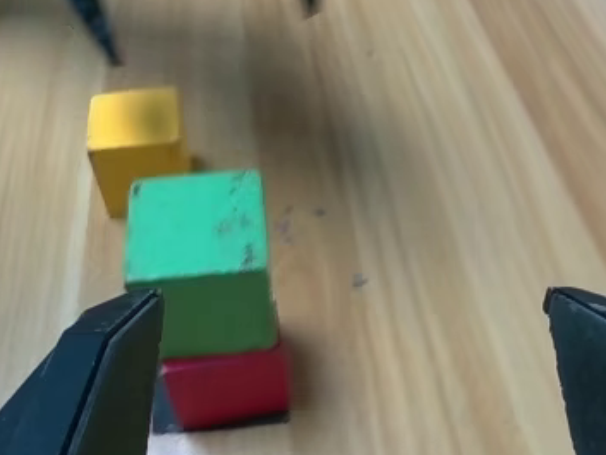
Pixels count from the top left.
* **the surface at x=4, y=182 z-depth (inches):** 12.6
* **range to the surface at x=472, y=236 (inches):** 11.7
* **front-most of the surface at x=215, y=354, the surface at x=227, y=160:** surface at x=215, y=354
